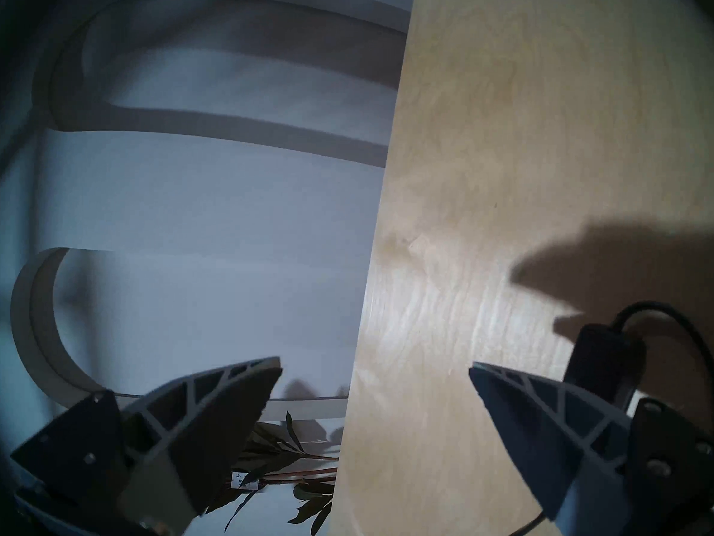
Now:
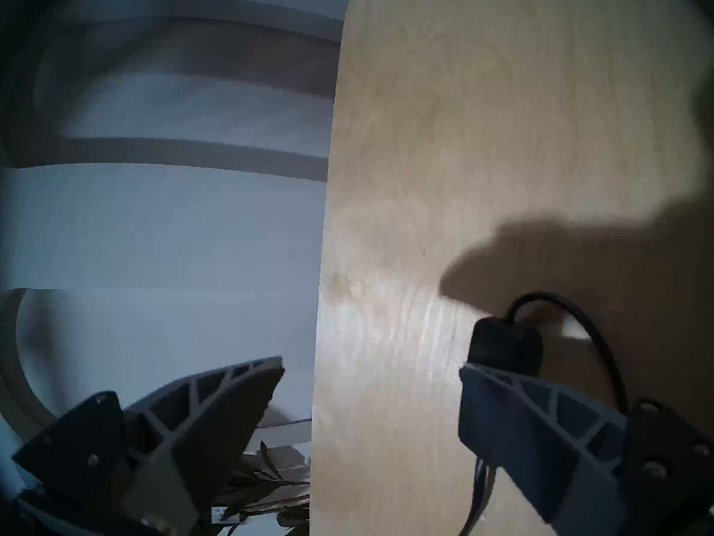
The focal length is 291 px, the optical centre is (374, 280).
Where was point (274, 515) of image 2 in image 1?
[291, 486]
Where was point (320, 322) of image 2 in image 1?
[370, 286]
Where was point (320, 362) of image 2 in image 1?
[366, 325]
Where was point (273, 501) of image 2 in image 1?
[292, 472]
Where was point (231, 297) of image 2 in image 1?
[270, 271]
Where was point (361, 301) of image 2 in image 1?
[420, 258]
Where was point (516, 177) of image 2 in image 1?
[591, 132]
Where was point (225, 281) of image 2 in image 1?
[266, 255]
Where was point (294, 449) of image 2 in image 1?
[318, 424]
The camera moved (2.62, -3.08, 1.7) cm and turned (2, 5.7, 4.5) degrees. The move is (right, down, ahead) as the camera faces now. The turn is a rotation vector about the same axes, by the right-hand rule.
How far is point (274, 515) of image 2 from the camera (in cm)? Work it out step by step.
In image 1: (291, 486)
Lens distortion: too large to triangulate
Depth by eye ≈ 155.3 cm
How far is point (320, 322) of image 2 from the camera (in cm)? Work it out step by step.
In image 1: (370, 286)
Lens distortion: small
Corrected for the turn = (370, 286) rotated by (-2, -5.7, -4.5) degrees = (342, 298)
Shift in y = 298 − 322 = -24 px
Pixels from centre = 298 − 280 = 18 px
Depth = (focal length × move down − pixels from centre × move ahead) / shift = (291 × (-3.08) − 18 × 1.7) / (-24) = (-896.28 − 30.6) / (-24) = -926.88 / (-24) = 38.6 cm
